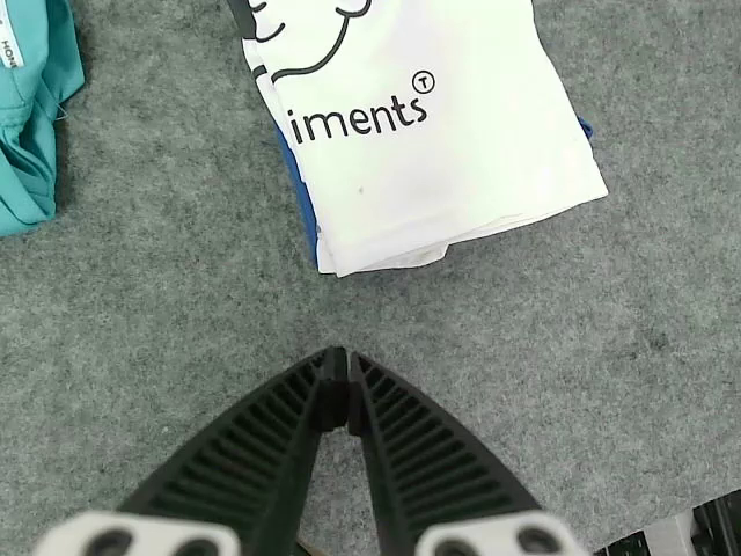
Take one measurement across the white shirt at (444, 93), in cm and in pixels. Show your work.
Actual size ~ 14.3 cm
Endpoints: (283, 147), (549, 59)
Size in pixels = sqrt((549 - 283)**2 + (147 - 59)**2) = 280 px
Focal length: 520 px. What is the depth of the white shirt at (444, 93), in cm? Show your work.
Distance from the camera = focal length * actual size / size in pixels = 520 * 14.3 / 280 = 26.6 cm
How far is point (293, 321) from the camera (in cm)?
27.5
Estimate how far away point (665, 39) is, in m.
0.334
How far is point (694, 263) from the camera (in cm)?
32.9
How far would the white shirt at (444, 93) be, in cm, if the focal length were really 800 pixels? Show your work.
Distance from the camera = focal length * actual size / size in pixels = 800 * 14.3 / 280 = 40.9 cm
